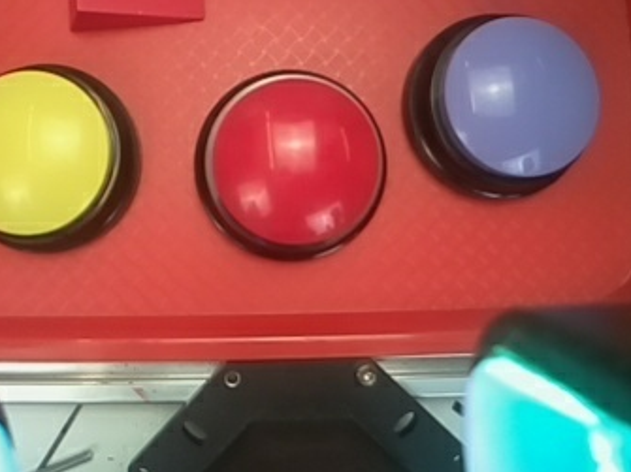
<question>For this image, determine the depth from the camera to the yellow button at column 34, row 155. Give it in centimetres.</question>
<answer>24.4 cm</answer>
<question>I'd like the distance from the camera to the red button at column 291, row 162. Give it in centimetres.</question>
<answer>26.2 cm</answer>
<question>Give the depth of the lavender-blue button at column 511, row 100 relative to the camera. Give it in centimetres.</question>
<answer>27.3 cm</answer>
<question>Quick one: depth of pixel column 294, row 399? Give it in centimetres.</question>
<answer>28.0 cm</answer>
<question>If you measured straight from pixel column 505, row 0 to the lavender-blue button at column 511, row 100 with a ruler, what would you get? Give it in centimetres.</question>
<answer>6.5 cm</answer>
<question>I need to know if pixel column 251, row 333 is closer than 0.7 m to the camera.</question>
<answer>yep</answer>
